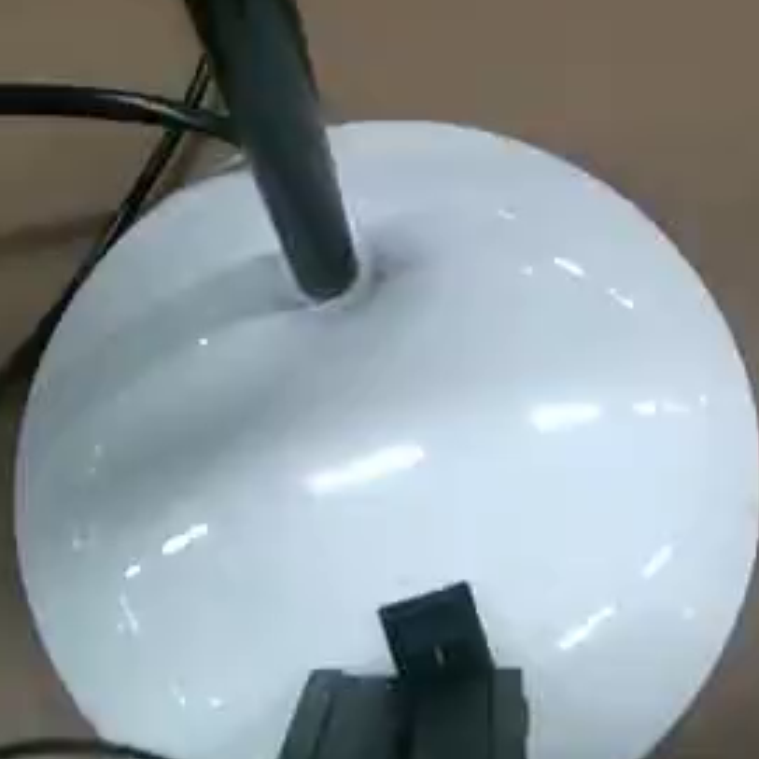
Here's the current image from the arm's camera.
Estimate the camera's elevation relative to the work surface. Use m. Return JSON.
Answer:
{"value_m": 0.207}
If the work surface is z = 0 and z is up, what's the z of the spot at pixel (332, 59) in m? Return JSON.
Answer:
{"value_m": 0.000}
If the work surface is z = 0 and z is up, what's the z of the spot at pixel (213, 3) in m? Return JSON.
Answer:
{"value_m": 0.111}
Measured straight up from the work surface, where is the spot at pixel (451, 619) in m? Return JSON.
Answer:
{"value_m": 0.033}
